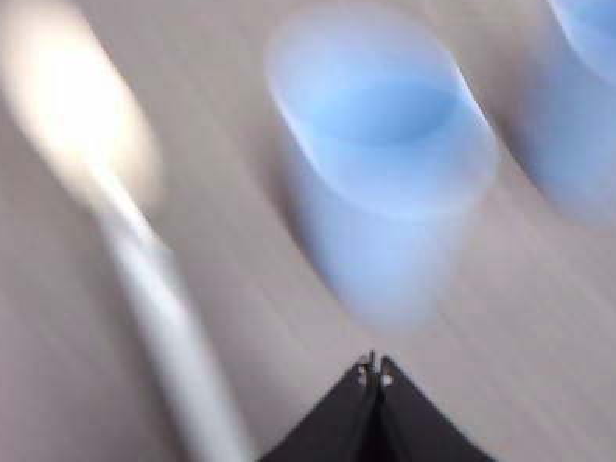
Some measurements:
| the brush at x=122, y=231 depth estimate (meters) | 0.415 |
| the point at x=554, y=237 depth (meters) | 0.410 |
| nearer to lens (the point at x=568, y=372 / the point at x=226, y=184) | point at x=568, y=372 |
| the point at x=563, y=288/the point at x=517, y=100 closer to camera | point at x=563, y=288 |
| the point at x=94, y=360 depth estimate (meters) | 0.369 |
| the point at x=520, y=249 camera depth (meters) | 0.405 |
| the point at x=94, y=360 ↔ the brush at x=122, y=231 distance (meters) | 0.080 |
